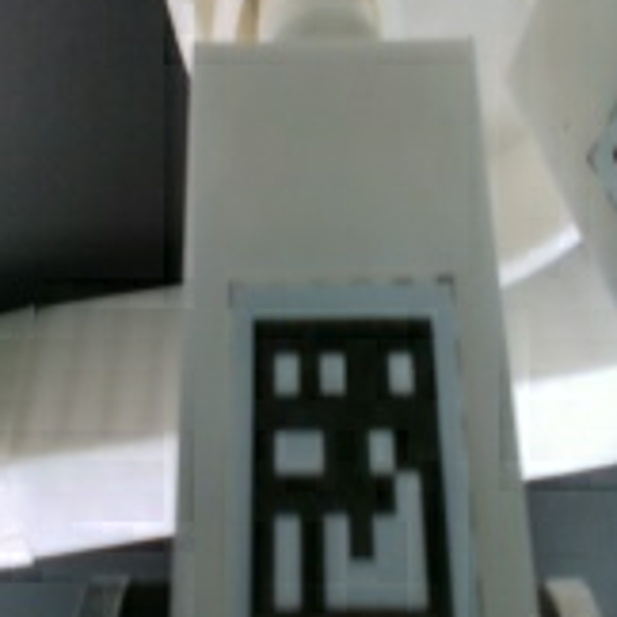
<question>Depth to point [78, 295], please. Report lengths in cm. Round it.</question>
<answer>16</answer>
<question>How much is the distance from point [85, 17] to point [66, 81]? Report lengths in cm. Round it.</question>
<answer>1</answer>
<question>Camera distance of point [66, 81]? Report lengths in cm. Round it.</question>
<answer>13</answer>
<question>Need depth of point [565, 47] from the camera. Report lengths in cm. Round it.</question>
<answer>10</answer>
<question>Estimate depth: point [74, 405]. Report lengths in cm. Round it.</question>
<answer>14</answer>
